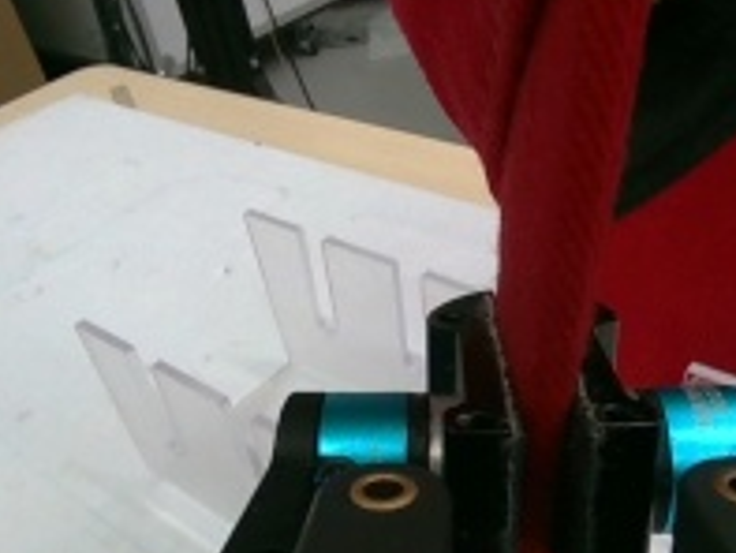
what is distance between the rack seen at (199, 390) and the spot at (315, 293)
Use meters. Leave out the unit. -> 0.077
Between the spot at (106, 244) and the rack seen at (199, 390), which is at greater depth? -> spot at (106, 244)
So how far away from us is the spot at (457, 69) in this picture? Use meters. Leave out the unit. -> 0.099
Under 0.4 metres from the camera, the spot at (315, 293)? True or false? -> true
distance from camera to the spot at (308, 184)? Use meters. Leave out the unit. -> 0.416
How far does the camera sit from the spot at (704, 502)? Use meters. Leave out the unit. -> 0.065
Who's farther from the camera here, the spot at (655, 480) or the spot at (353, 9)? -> spot at (353, 9)
